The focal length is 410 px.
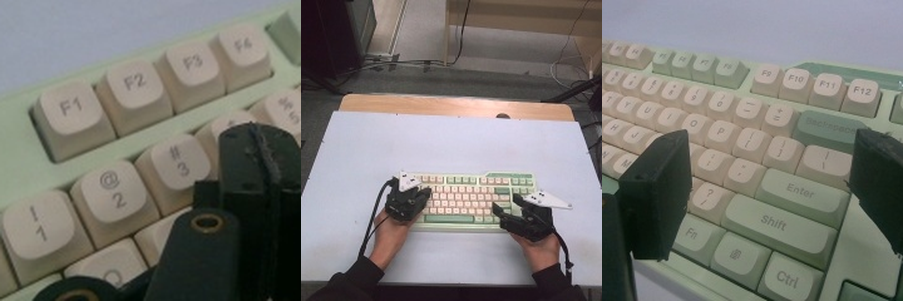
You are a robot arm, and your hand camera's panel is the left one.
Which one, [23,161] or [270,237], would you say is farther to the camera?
[23,161]

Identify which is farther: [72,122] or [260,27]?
[260,27]

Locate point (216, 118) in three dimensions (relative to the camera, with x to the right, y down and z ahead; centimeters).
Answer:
(1.9, -0.9, 11.4)

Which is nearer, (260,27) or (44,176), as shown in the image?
(44,176)

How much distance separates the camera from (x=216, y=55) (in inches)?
5.00

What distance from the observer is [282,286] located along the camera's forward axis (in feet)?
0.238

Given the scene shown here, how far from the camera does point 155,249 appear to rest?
0.319 feet

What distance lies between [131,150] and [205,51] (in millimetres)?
38

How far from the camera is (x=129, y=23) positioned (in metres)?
0.187

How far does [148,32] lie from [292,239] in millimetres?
134

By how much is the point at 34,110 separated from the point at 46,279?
45 mm

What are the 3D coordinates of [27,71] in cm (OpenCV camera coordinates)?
(-4.8, -3.2, 17.1)

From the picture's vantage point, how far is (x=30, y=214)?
9.8 cm

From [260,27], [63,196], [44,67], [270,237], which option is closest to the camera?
[270,237]

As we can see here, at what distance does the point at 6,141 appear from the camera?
11.6 centimetres

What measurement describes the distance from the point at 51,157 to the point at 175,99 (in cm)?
3.8

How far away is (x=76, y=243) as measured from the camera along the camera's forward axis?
0.321 ft

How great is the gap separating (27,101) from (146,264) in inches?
2.29

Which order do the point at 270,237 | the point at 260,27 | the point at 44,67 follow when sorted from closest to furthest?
the point at 270,237
the point at 260,27
the point at 44,67

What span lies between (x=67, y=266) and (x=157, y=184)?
0.029m

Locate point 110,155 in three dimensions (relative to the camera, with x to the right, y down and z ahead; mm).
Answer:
(-10, 2, 115)

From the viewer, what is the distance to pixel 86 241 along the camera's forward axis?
100mm

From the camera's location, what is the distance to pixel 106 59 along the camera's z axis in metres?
0.175
